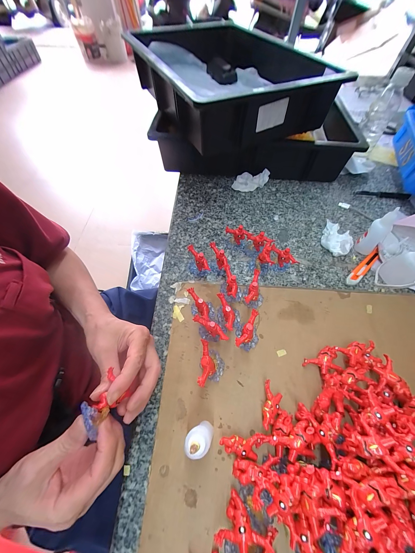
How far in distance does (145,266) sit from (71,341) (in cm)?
71.6

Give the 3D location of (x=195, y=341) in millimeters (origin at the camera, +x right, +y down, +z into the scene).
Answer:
(-17, 93, 300)

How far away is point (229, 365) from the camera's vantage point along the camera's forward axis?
0.927ft

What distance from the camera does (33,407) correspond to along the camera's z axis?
228 mm

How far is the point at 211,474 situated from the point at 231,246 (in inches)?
12.57

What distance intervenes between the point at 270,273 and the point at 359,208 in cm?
28.3

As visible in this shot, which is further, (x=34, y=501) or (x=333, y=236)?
(x=333, y=236)

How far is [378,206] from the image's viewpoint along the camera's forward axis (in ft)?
1.52

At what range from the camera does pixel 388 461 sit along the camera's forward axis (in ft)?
0.62

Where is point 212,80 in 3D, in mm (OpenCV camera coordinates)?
(13, -536, 572)

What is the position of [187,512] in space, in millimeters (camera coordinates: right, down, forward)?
(-20, 238, 211)

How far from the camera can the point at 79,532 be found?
282 millimetres

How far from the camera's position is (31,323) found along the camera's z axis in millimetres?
223

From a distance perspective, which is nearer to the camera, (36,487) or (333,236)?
(36,487)

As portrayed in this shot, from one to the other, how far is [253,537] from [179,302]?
0.840 ft

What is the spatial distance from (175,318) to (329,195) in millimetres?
444

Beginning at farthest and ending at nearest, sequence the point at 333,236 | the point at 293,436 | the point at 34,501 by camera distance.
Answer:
1. the point at 333,236
2. the point at 293,436
3. the point at 34,501

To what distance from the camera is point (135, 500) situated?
0.716 feet

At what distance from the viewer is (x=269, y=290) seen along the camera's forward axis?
0.34 m

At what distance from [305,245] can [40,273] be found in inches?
16.73

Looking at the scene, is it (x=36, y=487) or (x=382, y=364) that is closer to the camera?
(x=36, y=487)

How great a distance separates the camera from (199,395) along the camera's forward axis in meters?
0.27

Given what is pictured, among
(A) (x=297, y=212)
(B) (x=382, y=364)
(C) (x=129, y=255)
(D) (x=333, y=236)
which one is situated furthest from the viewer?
(C) (x=129, y=255)
